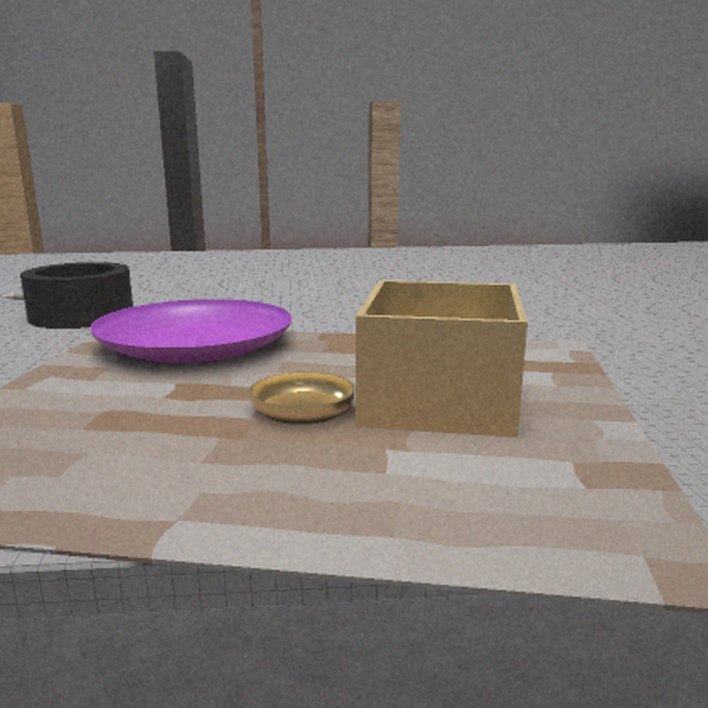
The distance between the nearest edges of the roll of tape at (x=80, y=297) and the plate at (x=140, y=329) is 1.9 inches.
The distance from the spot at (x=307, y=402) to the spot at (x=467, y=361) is 4.6 inches.
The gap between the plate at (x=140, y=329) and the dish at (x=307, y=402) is 2.6 inches.
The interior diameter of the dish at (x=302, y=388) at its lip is 2.6 inches.
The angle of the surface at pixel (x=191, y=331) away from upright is 88 degrees.
